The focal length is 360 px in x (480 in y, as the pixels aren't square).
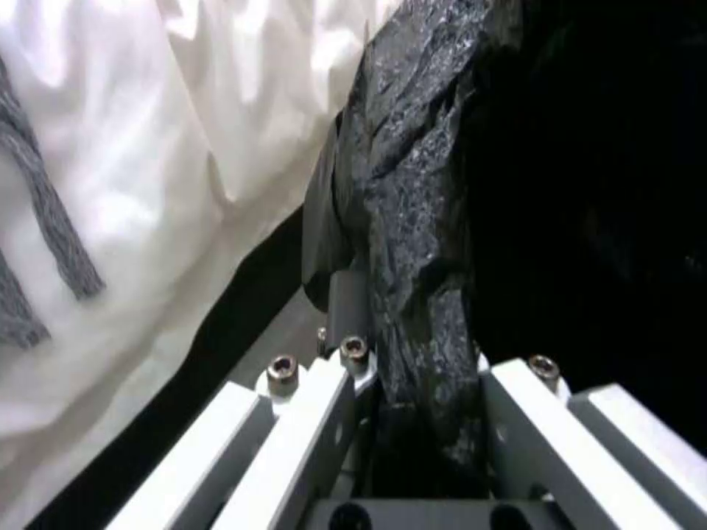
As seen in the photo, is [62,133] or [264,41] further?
[264,41]

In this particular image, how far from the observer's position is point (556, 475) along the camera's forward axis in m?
0.066

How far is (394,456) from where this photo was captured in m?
0.092

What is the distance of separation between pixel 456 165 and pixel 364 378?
50 millimetres

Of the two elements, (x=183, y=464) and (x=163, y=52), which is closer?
(x=183, y=464)

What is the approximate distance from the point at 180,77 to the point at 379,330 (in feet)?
0.766

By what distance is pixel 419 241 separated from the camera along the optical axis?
0.093 meters

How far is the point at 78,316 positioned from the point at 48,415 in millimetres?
44

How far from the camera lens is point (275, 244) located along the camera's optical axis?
15.54 inches

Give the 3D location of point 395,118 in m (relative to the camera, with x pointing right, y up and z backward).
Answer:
(0.012, 0.031, -0.102)

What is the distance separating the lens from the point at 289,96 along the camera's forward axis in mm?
339

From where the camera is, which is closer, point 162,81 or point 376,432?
point 376,432

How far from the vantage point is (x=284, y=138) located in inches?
13.38

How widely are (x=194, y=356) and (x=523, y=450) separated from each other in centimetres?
31.0

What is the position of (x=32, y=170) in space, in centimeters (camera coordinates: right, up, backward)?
(-17.3, 3.8, -19.2)

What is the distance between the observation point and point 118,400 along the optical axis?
0.239m

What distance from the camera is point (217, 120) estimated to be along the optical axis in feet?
0.922

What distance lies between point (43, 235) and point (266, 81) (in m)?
0.189

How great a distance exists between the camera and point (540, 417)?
0.073 m

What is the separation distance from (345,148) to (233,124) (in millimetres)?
205

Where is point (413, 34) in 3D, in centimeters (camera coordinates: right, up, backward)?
(1.8, 5.3, -10.9)

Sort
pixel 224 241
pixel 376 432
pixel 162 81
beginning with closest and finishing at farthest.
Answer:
pixel 376 432
pixel 162 81
pixel 224 241

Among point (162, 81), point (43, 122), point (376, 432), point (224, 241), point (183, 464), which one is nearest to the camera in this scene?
point (183, 464)
